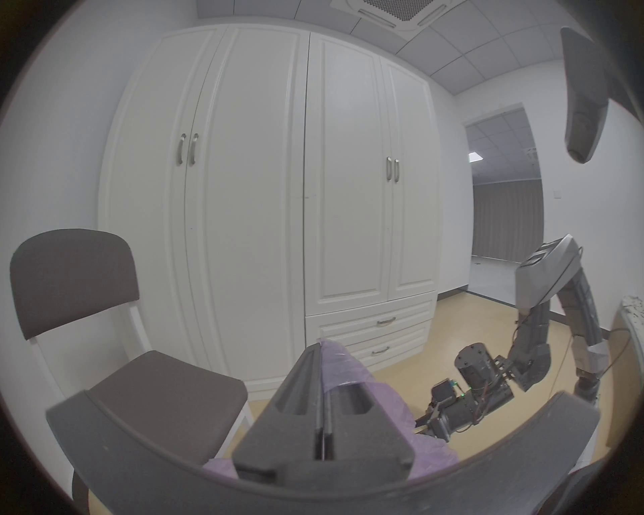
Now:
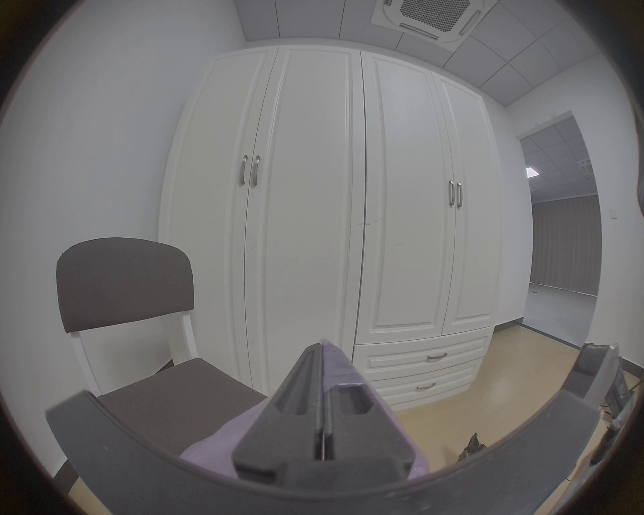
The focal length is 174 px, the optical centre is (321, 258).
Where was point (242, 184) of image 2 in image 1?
[179, 163]
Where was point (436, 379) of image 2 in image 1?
[389, 343]
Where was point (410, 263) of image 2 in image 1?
[350, 233]
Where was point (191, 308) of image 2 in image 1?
[137, 297]
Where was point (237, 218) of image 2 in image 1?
[176, 199]
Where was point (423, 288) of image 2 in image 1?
[365, 257]
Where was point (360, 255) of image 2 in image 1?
[301, 228]
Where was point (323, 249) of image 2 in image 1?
[264, 224]
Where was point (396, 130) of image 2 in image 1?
[337, 108]
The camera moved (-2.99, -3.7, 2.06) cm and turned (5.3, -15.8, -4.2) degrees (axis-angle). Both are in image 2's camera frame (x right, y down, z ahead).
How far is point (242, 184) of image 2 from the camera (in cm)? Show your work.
Same point in image 1: (179, 163)
Lens distortion: too large to triangulate
Estimated depth ≈ 53.9 cm
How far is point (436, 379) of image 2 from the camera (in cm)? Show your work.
Same point in image 1: (389, 343)
Lens distortion: too large to triangulate
Estimated depth ≈ 64.3 cm
